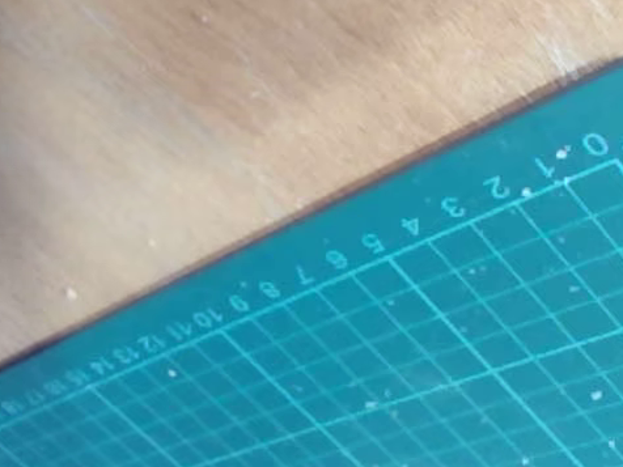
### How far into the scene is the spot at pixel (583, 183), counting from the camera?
29.4 cm

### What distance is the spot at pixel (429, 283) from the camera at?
32.7 cm

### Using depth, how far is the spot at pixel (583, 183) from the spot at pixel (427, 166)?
4.2 cm

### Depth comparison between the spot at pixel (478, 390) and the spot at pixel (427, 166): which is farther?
the spot at pixel (478, 390)

